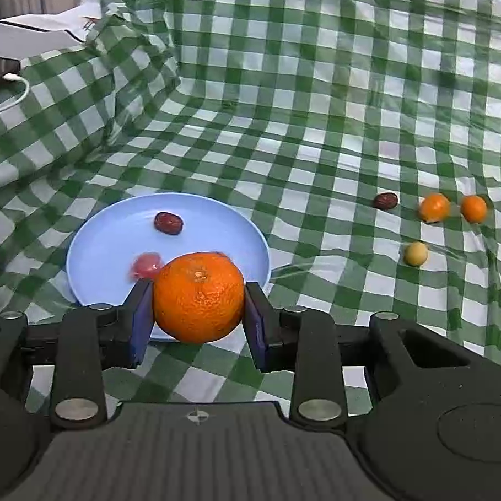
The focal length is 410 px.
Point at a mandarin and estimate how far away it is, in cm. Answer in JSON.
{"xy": [199, 297], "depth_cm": 12.8}
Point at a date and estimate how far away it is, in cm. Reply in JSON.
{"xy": [385, 200], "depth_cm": 47.5}
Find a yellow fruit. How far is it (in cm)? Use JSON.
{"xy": [416, 253], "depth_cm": 40.0}
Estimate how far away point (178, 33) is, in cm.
69.4
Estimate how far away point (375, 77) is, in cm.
60.8
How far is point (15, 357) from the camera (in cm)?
7.5
